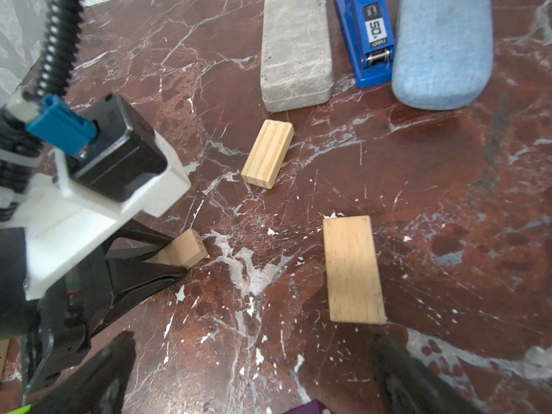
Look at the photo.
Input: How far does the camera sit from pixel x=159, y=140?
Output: 105 mm
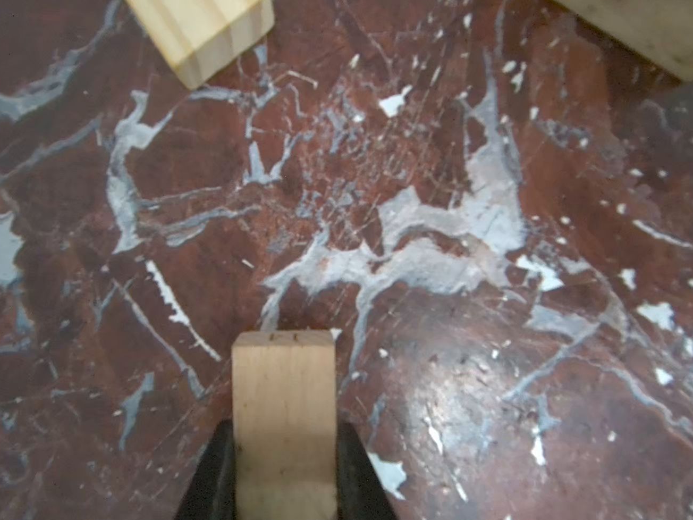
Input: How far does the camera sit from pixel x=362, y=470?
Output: 79 mm
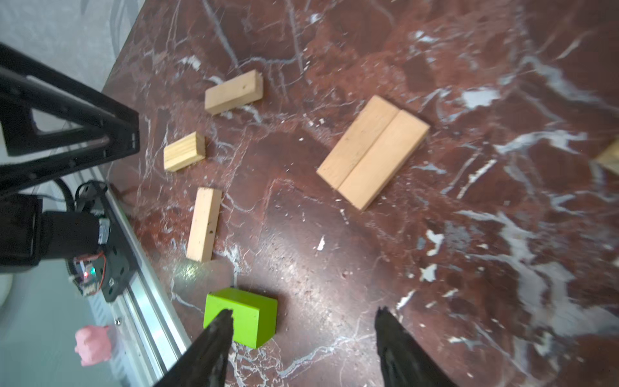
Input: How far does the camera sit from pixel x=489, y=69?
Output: 158 mm
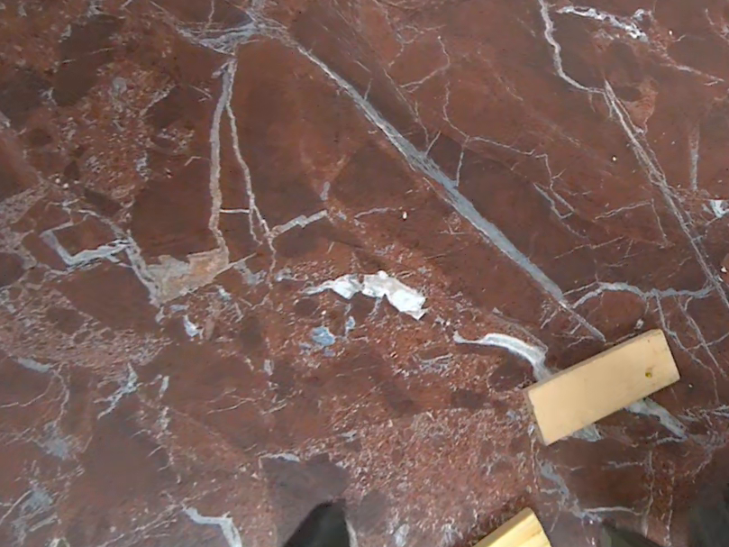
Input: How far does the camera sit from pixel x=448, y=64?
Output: 317 mm
